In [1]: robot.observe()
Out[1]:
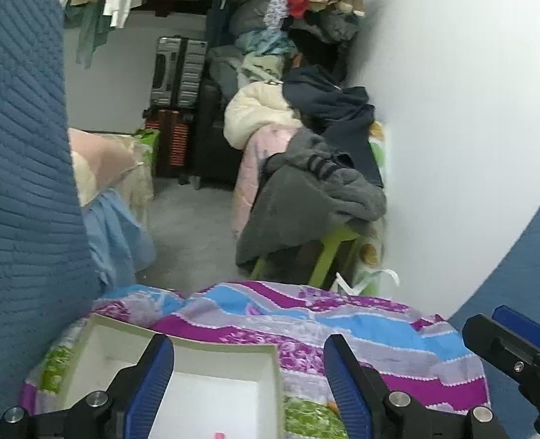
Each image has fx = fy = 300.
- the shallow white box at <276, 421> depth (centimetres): 28
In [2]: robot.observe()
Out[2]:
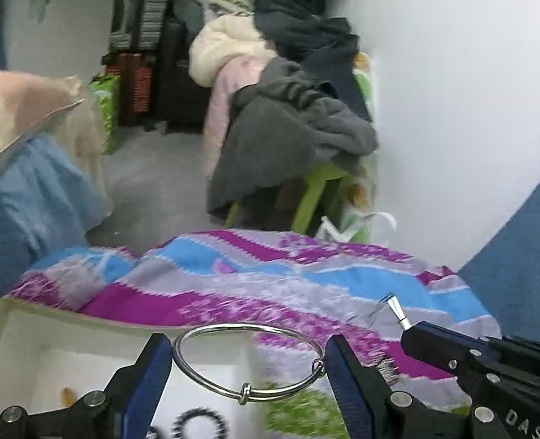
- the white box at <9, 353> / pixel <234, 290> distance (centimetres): 29
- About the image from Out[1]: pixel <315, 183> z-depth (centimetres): 88
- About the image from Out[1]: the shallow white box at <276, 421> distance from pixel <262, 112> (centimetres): 116
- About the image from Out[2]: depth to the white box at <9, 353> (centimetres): 19
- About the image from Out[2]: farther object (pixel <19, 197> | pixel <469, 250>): pixel <469, 250>
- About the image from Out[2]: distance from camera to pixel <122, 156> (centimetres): 128
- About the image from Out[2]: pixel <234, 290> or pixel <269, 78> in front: pixel <234, 290>
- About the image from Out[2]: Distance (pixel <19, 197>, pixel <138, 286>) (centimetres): 21
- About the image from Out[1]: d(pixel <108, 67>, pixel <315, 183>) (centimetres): 185
